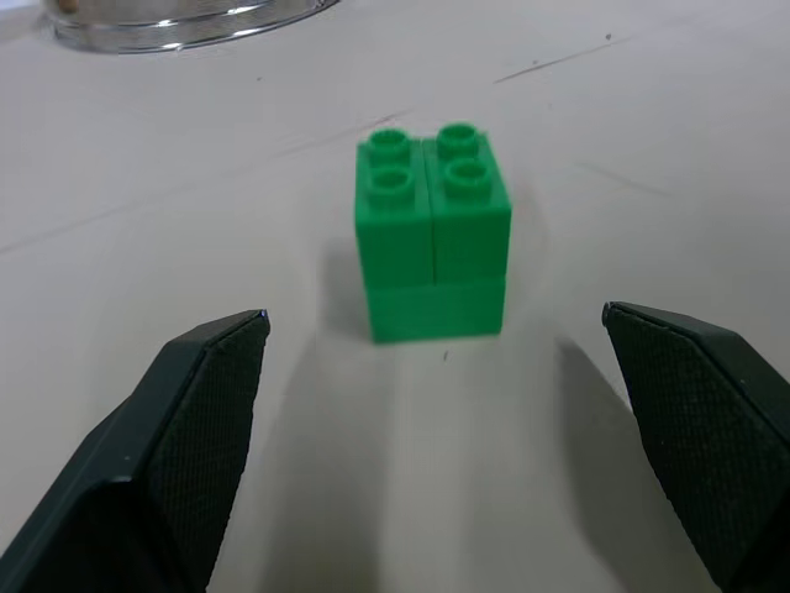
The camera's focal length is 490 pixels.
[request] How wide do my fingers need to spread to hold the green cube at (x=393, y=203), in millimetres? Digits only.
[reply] 14
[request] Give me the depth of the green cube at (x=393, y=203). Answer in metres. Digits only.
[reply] 0.094
